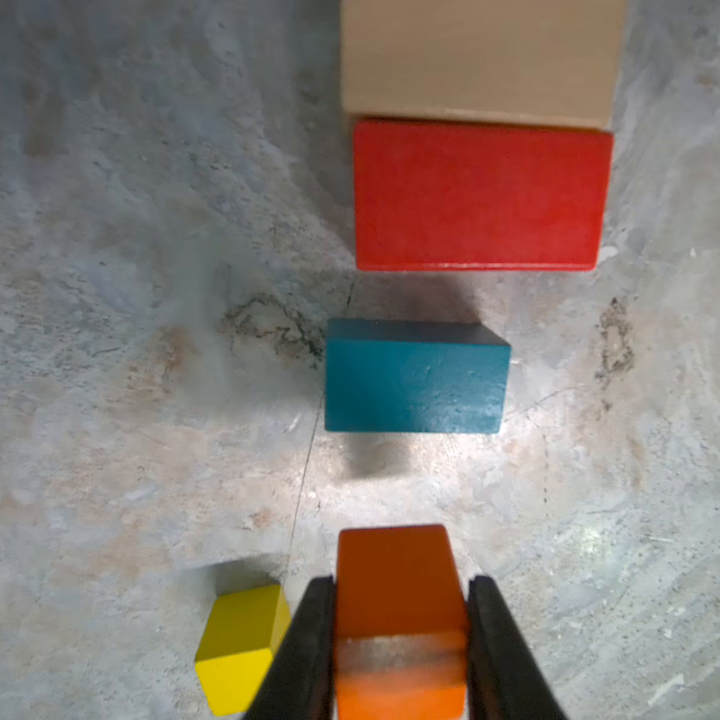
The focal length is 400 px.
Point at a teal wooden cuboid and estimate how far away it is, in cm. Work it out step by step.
Position in the image: (415, 376)
Opposite edges: (325, 374), (507, 380)
Apparent span = √((507 − 325)² + (380 − 374)²) = 182 px
Real span ≈ 4.9 cm
Depth = focal length × real span ÷ apparent span = 400 × 4.9 ÷ 182 = 10.8 cm
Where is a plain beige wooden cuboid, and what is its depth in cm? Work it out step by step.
Position in the image: (477, 63)
Opposite edges: (341, 65), (620, 65)
Apparent span = 620 − 341 = 279 px
Real span ≈ 5.9 cm
Depth = focal length × real span ÷ apparent span = 400 × 5.9 ÷ 279 = 8.5 cm
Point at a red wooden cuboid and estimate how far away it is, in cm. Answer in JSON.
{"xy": [477, 196], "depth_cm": 9.2}
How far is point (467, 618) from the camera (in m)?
0.085
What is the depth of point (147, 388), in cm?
12.6
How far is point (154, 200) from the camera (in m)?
0.110
